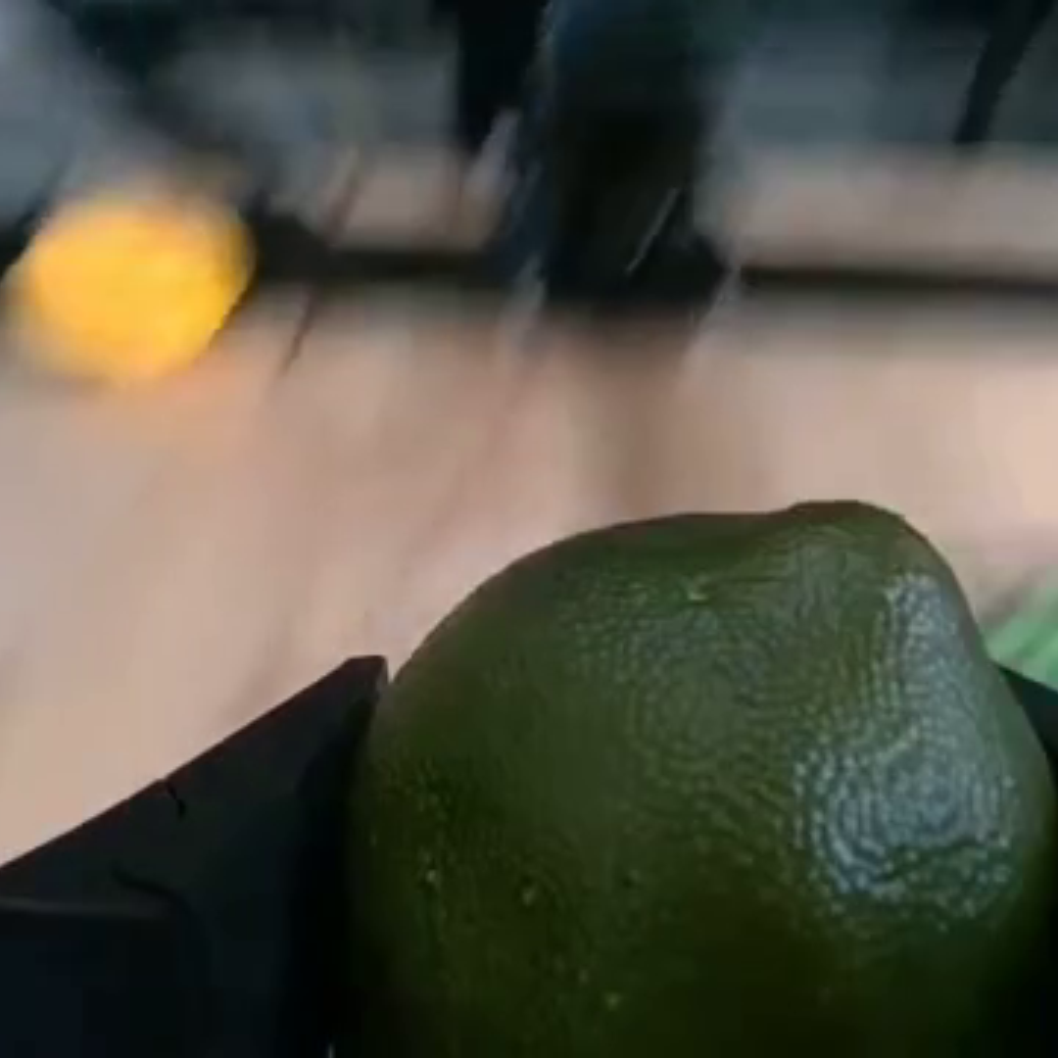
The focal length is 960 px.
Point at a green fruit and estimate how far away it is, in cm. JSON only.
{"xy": [706, 794], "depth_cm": 6.6}
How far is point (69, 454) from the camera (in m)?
0.41
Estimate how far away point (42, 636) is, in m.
0.34
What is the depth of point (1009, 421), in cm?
44.5
